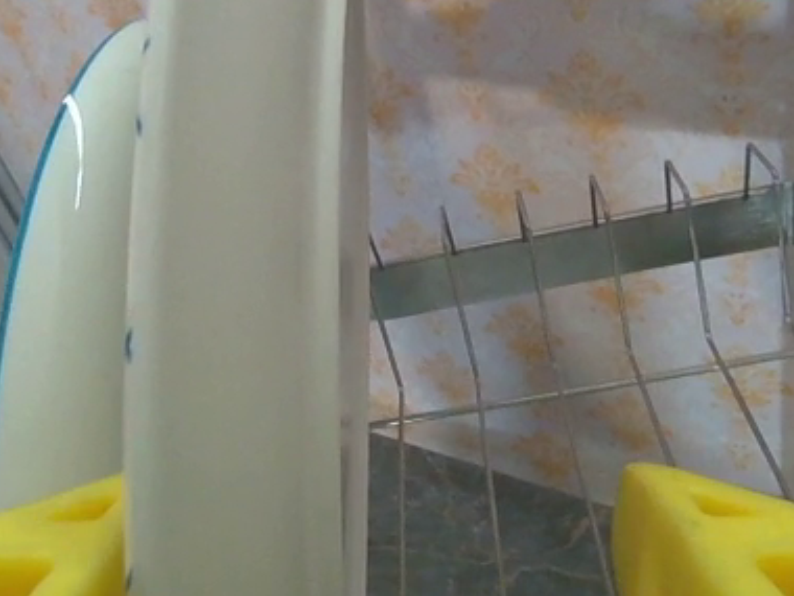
Horizontal alignment with the plaid-lined plate @ column 243, row 182 requires moving which way, left or right? I'd say left.
What vertical correction in the tool frame aligns the tool tip with the plaid-lined plate @ column 243, row 182? Moving 4 cm up aligns it.
